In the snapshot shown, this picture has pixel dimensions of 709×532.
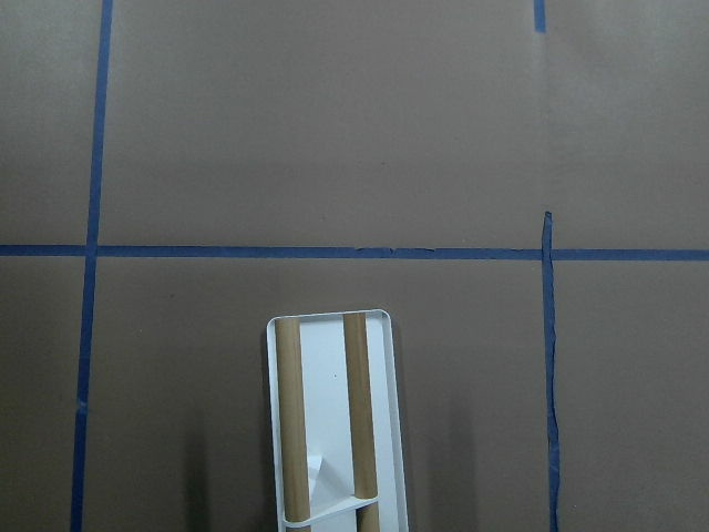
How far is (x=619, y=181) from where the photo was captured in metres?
0.46

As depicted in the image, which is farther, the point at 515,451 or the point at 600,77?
the point at 600,77

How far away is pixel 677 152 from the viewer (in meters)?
0.46

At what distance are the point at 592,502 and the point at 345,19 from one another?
1.556 feet

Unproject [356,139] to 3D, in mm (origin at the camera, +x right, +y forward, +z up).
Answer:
(1, 463, 117)

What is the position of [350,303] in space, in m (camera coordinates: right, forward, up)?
(-0.004, 0.447, -0.030)

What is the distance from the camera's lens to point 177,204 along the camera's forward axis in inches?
18.02

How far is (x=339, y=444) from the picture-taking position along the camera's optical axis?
43.2 cm

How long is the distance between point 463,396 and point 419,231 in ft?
0.48

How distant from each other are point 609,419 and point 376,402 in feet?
0.65

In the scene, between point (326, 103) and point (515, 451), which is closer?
point (515, 451)

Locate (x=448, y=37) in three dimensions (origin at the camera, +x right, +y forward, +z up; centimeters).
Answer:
(8.5, 47.3, 21.3)

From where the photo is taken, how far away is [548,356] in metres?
0.44

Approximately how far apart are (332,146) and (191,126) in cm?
13.0

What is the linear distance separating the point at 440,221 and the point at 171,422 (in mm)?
288

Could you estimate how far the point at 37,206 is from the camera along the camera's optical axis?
1.505 ft

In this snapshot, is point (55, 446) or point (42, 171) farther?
point (42, 171)

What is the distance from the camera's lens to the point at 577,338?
0.44m

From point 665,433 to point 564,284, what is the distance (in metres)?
0.15

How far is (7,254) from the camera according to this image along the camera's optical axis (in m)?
0.45

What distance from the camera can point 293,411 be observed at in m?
0.43
